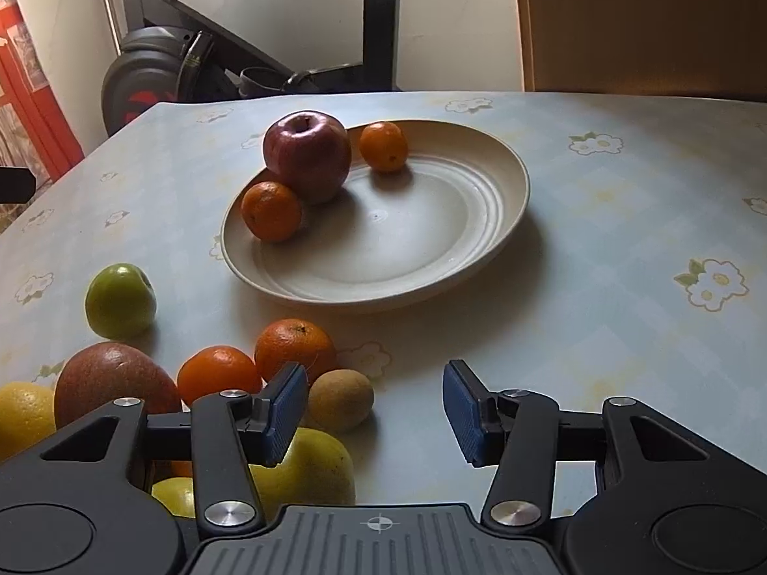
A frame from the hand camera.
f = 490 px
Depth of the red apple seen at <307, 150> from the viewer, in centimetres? That's 30.7 centimetres.
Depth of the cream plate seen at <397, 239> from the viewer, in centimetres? That's 29.7 centimetres.
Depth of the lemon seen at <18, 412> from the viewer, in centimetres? That's 18.0 centimetres.
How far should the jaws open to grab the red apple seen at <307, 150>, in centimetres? Close to 6.3 centimetres.
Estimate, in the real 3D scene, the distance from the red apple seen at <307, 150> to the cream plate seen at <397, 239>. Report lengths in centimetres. Close to 8.2 centimetres.
